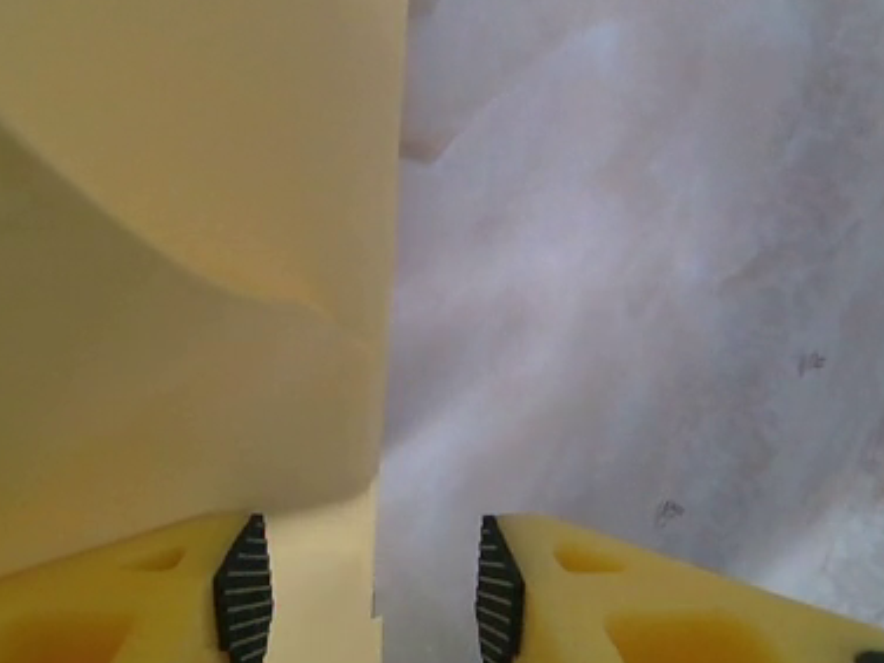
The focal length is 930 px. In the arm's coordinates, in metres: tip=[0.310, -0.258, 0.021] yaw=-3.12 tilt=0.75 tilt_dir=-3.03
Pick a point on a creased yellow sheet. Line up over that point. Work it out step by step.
Creased yellow sheet: pixel (22, 118)
Where the gripper would land: (313, 514)
Gap right in the picture ≈ -0.026 m
Gap up in the picture ≈ 0.050 m
Picture right, in the arm's axes = (cos(yaw), sin(yaw)) = (cos(-3.12), sin(-3.12)) = (-1.000, -0.022)
Picture up, in the arm's axes = (-sin(yaw), cos(yaw)) = (0.022, -1.000)
Move = gap right × picture right + gap up × picture up = -0.026 × (-1.000, -0.022) + 0.050 × (0.022, -1.000) = (0.027, -0.049) m
Target = tip + move = (0.310, -0.258) + (0.027, -0.049) = (0.337, -0.307) m
Length of the move = √(0.027² + (-0.049)²) = 0.056 m
Lined up before the move (within 0.02 m)? 0.056 ≥ 0.02, so no
